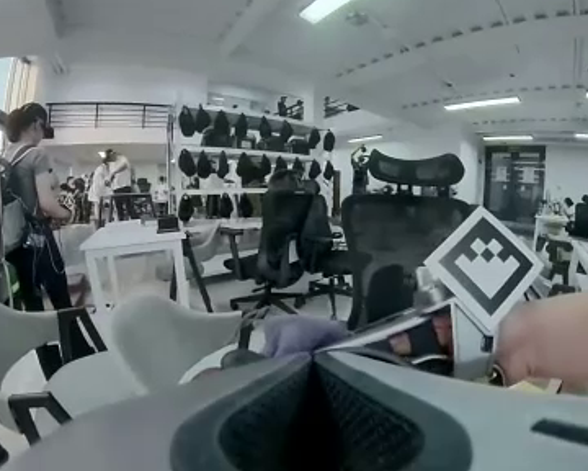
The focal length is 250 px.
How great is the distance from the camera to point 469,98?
11.921 ft

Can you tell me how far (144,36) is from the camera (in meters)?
2.148

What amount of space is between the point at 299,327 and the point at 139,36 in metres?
3.539

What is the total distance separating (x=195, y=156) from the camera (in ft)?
7.315

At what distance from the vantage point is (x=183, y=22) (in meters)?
2.057

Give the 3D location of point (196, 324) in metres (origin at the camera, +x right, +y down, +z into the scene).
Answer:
(-0.292, 0.266, 0.691)

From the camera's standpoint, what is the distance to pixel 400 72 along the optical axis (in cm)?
293.2

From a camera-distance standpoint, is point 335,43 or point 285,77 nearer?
point 335,43

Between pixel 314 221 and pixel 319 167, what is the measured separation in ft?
4.343

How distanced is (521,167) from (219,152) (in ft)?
19.372

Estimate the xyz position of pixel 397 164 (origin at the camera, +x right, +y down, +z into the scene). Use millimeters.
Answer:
(376, -261, 830)

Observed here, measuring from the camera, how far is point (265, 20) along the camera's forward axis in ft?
7.111

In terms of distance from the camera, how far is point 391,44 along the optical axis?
2503mm

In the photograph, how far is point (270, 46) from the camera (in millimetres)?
2706

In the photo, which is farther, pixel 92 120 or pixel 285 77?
pixel 92 120

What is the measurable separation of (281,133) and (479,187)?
4654 mm

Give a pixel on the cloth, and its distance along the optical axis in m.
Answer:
(298,332), 0.200 m

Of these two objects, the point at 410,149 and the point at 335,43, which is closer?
the point at 335,43
